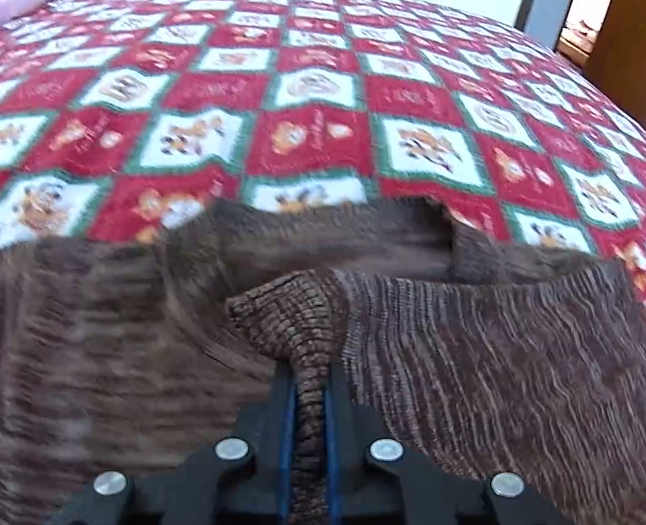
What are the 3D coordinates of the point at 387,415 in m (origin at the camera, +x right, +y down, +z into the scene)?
(0.025, 0.059, 0.143)

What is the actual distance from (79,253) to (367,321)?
15.0cm

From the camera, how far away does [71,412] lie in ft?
0.411

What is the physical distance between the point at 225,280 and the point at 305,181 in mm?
103

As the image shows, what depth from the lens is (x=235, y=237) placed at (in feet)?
0.640

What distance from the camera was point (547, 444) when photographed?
0.452 ft

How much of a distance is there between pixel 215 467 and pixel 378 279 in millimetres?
132

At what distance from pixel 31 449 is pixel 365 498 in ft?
0.430

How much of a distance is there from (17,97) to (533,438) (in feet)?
1.683

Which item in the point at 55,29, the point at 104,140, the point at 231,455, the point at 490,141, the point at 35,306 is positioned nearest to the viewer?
the point at 231,455

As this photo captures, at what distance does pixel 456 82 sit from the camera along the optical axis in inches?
16.68

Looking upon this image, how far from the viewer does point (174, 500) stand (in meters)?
0.059

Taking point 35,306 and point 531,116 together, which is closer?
point 35,306

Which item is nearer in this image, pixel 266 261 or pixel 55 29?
pixel 266 261

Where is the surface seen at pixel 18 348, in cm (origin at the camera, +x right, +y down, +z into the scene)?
(-13.2, 3.7, 13.1)

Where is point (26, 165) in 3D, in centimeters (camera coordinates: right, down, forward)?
(-22.7, -7.7, 23.3)

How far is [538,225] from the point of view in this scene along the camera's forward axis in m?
0.263

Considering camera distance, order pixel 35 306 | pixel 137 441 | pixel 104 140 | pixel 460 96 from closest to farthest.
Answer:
pixel 137 441 < pixel 35 306 < pixel 104 140 < pixel 460 96

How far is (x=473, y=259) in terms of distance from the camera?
19.7 cm

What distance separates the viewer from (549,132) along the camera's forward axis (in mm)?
395

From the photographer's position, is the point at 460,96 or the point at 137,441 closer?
the point at 137,441

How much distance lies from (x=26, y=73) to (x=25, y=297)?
39.6 centimetres

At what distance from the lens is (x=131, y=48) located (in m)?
0.399
